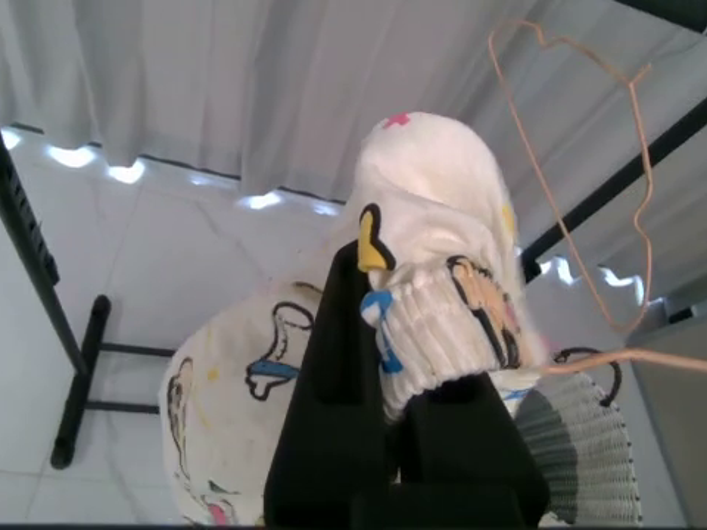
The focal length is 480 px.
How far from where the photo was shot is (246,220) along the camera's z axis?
1.461m

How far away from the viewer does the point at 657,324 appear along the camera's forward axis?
1.750 meters

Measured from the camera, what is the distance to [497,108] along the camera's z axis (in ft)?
3.888

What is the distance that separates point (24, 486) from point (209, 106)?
100.2 cm

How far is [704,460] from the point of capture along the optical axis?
147.7 cm

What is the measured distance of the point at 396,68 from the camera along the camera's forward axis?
43.93 inches

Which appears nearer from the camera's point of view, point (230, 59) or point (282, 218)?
point (230, 59)

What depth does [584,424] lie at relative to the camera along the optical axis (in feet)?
3.484

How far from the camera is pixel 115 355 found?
1145mm

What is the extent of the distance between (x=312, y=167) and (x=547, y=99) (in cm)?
67.1

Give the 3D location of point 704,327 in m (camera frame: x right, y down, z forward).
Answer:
(1.106, 0.198, 1.537)

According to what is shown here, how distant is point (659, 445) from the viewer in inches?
62.77

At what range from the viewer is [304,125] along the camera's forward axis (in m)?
1.337

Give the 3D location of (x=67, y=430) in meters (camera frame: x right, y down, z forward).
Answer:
(-0.619, 0.359, 1.000)

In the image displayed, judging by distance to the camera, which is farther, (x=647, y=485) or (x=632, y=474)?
(x=647, y=485)

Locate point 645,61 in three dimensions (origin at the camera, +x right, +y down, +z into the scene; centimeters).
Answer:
(62.7, -43.9, 104.5)

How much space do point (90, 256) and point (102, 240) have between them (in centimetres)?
5.8

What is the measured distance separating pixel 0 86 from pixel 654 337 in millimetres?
2160

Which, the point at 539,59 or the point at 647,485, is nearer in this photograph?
the point at 539,59

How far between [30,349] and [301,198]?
0.866 metres

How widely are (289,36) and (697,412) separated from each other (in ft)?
5.312
